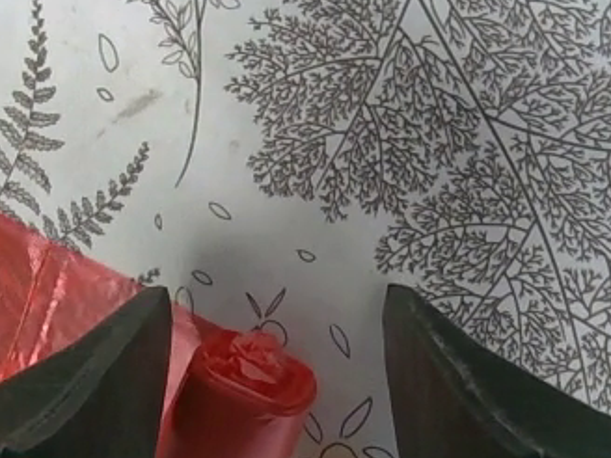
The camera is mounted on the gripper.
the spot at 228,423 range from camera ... 14.7 centimetres
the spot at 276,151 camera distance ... 15.6 centimetres
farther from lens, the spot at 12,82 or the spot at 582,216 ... the spot at 12,82
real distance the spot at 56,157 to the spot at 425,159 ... 8.4 centimetres
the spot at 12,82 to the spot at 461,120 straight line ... 10.3 centimetres
